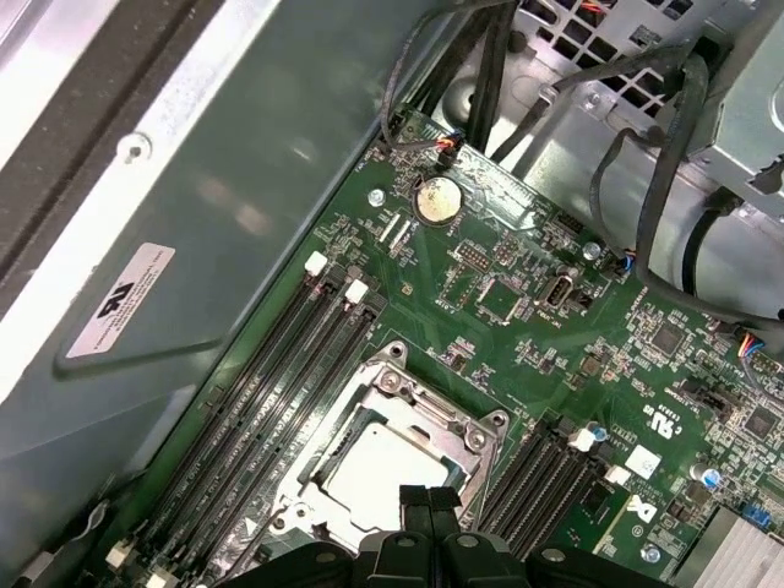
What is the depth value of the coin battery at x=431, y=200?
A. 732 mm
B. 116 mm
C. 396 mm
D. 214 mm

D.

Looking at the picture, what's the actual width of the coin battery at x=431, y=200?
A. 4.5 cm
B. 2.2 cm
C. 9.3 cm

B.

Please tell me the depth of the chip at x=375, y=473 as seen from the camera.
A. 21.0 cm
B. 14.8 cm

A.

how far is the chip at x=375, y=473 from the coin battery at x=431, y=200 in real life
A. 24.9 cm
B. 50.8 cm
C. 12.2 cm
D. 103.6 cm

C.

